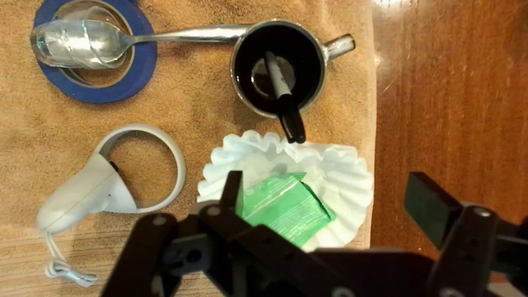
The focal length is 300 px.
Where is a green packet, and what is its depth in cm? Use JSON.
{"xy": [288, 206], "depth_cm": 30.0}
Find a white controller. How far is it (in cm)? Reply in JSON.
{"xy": [99, 185], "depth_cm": 24.8}
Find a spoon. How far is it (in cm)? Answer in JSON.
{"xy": [190, 36], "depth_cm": 28.0}
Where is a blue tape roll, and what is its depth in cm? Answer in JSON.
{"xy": [144, 62], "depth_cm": 28.9}
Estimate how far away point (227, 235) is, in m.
0.098
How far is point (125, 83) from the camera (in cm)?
29.1
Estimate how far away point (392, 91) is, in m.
0.320
